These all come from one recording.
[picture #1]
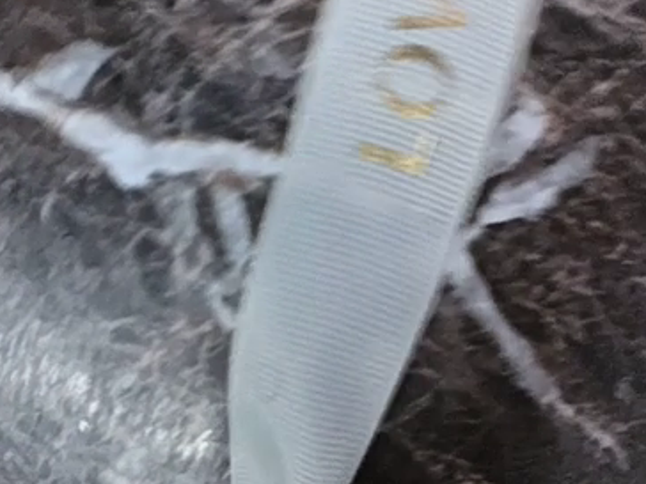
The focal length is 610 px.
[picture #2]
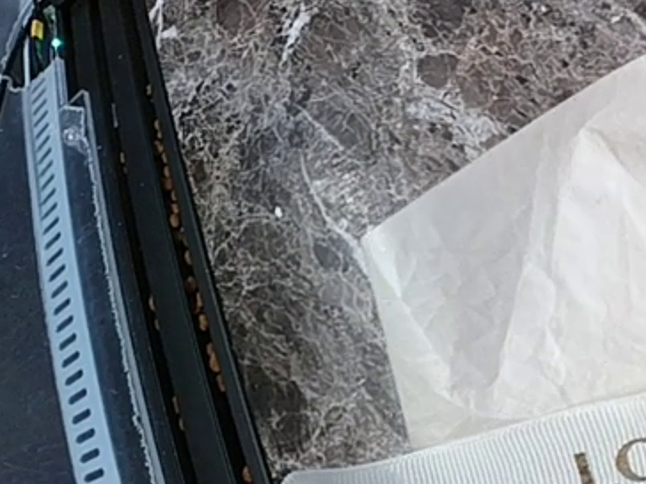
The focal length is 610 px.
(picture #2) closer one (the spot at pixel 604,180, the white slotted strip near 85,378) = spot at pixel 604,180
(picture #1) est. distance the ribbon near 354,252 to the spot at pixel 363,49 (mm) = 28
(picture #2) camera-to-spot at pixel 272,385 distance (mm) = 242
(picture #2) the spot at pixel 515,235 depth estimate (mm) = 104
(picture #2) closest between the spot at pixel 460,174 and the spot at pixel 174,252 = spot at pixel 460,174
